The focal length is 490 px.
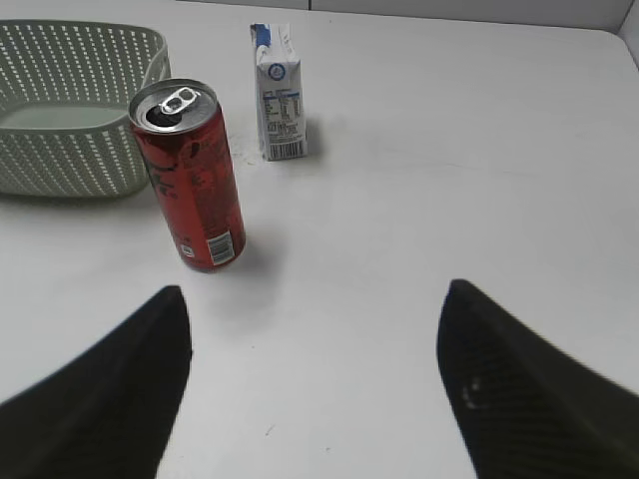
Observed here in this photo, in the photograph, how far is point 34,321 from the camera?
361 mm

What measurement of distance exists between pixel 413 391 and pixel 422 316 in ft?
0.188

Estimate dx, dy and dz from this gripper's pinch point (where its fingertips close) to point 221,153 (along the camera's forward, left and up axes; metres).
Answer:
(0.195, 0.064, 0.069)

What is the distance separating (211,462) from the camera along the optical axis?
0.982 feet

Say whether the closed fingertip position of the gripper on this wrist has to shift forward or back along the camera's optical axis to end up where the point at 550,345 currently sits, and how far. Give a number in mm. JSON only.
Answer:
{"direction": "back", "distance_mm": 29}

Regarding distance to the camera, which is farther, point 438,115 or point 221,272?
point 438,115

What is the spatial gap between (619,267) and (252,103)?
1.235ft

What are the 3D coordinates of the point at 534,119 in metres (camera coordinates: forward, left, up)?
(0.508, -0.219, 0.105)

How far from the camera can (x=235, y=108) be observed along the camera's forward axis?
523 millimetres

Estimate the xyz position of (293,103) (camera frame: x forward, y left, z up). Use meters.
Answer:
(0.425, 0.025, 0.102)

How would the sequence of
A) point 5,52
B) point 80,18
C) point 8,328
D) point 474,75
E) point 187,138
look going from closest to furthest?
1. point 187,138
2. point 8,328
3. point 5,52
4. point 474,75
5. point 80,18

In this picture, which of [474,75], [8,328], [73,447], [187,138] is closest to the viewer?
[73,447]

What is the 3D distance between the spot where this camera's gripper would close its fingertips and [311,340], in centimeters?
23.6

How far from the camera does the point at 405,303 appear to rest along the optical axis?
0.369 metres

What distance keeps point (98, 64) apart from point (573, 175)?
467 mm

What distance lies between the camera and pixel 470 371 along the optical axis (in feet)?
0.340

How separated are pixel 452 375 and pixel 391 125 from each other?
0.414 m

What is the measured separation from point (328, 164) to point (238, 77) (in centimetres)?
17.6

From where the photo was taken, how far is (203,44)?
603 millimetres

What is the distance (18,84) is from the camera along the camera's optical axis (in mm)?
501

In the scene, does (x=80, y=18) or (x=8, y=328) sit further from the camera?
(x=80, y=18)

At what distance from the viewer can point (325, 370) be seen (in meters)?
0.335

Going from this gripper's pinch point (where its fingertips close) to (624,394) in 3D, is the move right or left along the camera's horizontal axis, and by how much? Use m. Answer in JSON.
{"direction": "right", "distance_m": 0.047}

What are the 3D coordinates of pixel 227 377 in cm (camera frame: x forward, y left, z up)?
(33.3, 6.4, -10.6)

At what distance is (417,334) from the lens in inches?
13.87

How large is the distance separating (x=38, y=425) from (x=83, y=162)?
0.356m

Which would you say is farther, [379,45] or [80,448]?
[379,45]
